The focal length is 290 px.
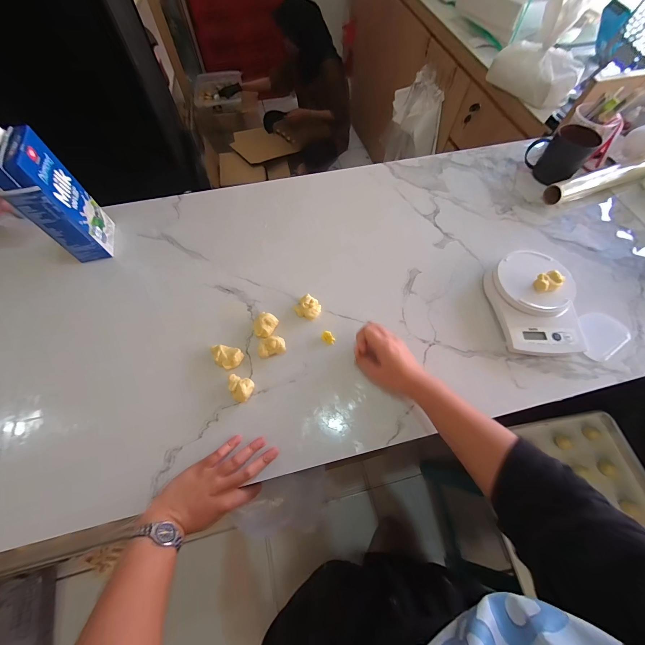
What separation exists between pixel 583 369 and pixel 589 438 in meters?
0.409

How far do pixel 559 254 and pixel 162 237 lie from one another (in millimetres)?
785

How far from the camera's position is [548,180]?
2.124 feet

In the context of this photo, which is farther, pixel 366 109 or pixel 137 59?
pixel 366 109

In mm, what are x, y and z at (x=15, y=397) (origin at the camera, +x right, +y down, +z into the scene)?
(-486, 119, 452)

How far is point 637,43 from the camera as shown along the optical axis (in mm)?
717

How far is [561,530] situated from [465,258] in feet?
1.471

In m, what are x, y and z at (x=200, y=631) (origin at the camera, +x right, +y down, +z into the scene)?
(-0.358, 0.910, 0.842)

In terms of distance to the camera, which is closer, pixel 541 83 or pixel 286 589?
pixel 541 83

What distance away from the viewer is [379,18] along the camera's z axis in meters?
1.436

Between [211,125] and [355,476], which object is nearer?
[355,476]

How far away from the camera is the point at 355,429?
1.453 ft

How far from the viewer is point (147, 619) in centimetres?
25.3

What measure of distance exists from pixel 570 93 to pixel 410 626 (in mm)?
1233

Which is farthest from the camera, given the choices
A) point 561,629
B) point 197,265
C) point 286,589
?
point 286,589

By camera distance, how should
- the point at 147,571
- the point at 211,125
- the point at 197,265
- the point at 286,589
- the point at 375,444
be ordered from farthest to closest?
the point at 211,125, the point at 286,589, the point at 197,265, the point at 375,444, the point at 147,571

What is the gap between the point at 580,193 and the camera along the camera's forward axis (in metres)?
0.607

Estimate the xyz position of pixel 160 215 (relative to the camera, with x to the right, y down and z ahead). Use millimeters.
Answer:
(-340, -226, 601)

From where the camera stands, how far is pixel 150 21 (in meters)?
1.361

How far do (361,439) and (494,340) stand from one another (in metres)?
0.282

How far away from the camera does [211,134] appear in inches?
67.94

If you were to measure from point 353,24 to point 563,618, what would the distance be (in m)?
2.455

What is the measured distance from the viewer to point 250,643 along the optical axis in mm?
874
